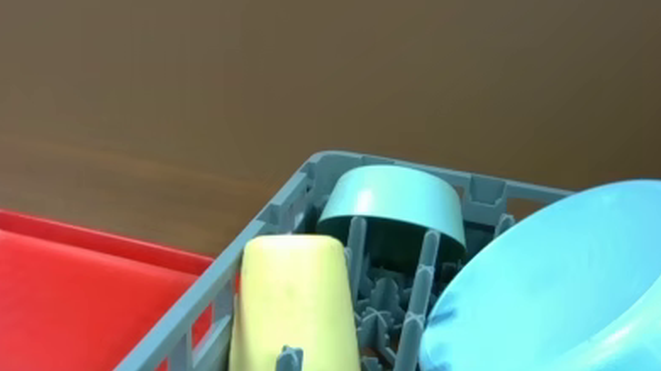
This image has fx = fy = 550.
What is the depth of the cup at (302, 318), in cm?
30.0
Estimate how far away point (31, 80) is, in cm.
71.7
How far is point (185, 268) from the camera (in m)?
0.473
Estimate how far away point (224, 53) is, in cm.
63.0
